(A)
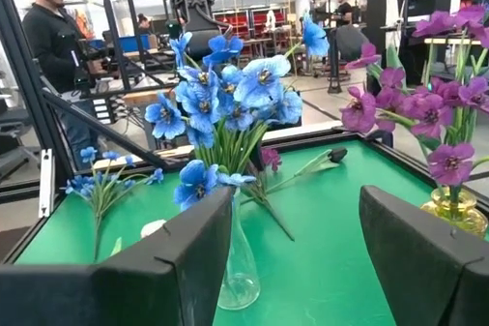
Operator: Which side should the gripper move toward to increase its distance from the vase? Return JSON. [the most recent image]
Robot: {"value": "left"}
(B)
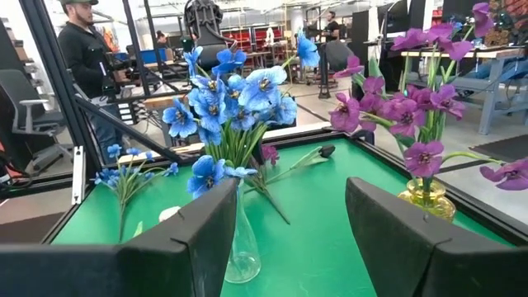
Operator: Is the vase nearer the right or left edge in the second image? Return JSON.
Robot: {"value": "right"}
